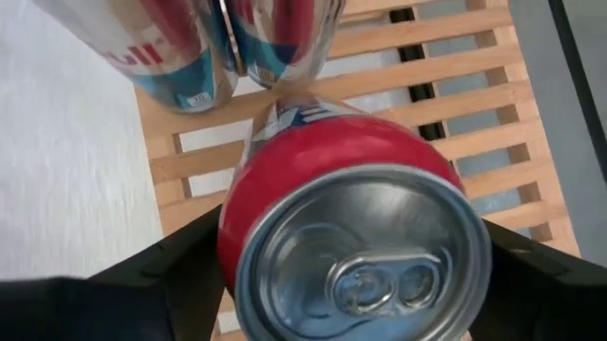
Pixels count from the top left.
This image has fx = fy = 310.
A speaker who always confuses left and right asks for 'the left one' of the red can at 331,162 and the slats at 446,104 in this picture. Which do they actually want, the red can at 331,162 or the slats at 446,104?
the slats
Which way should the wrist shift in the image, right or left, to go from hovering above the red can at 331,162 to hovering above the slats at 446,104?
right
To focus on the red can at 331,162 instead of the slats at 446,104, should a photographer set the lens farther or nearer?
nearer
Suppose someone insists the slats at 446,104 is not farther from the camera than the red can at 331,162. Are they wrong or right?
wrong
